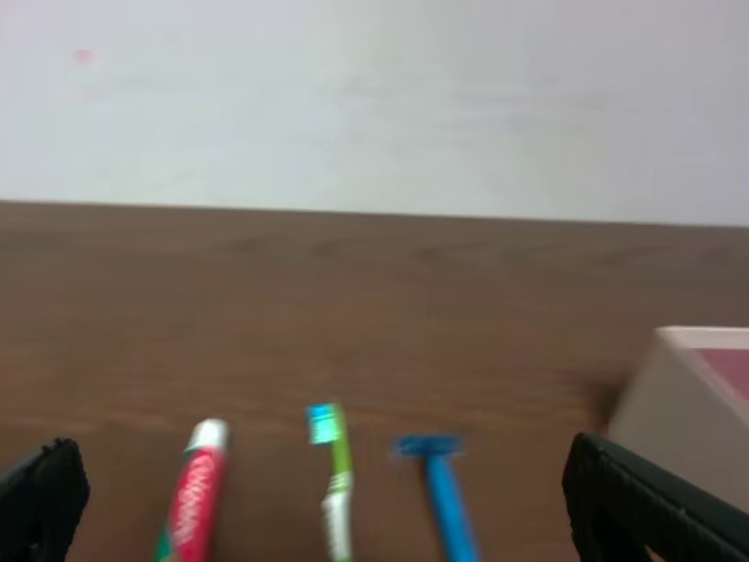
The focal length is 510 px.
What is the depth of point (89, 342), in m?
0.387
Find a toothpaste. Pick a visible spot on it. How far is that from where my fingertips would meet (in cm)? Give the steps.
Where the fingertips would meet: at (307, 461), depth ≈ 9.5 cm
Toothpaste: at (192, 500), depth ≈ 25.3 cm
Ahead = object depth - fingertip depth = 25.3 - 9.5 = 15.8 cm
Right of the fingertips ≈ -5.9 cm
Down from the fingertips ≈ 7.6 cm
Distance = √(ahead² + right² + down²) = √(15.8² + (-5.9)² + 7.6²) = 18.5 cm
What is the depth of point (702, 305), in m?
0.482
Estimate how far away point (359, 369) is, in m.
0.377
